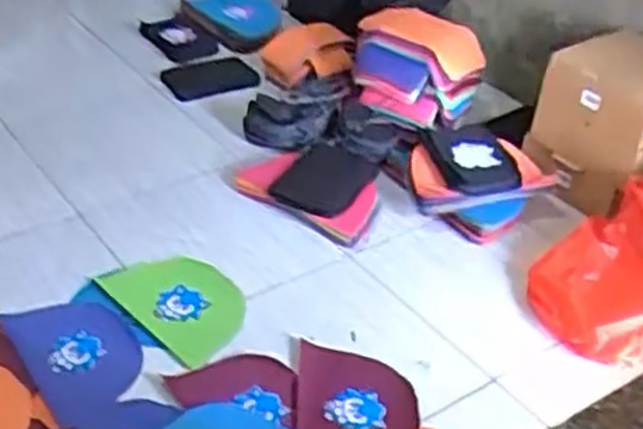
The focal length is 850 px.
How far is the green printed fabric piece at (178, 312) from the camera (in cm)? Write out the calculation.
Edge pixels: (109, 271), (207, 362)
Actual span ≈ 25.0 cm
Span in pixels = √((207 - 109)² + (362 - 271)²) = 134 px
Distance = focal length × actual span / span in pixels = 850 × 25.0 / 134 = 158.6 cm
